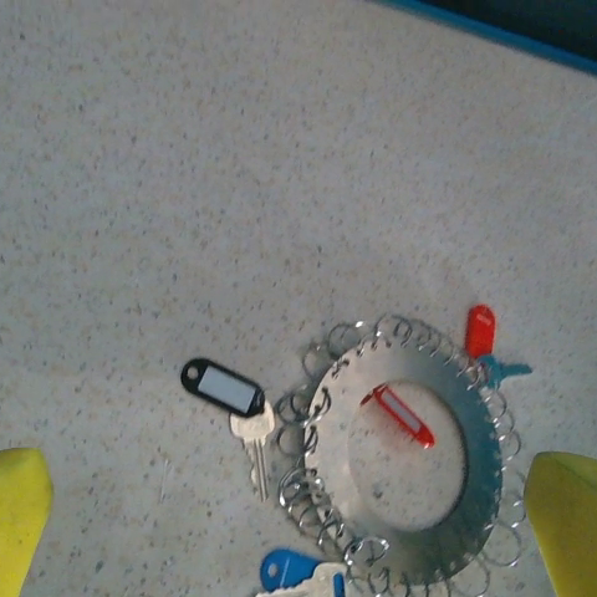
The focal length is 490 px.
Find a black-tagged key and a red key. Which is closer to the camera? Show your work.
Black-tagged key: pixel (225, 387), depth ≈ 26.7 cm
Red key: pixel (479, 330), depth ≈ 34.1 cm
Compare the depths: 26.7 < 34.1
Closer to the camera: black-tagged key
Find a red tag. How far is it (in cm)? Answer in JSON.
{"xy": [399, 418], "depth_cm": 28.9}
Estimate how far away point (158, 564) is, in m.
0.227
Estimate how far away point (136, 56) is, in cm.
33.0
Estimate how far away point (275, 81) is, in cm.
36.7
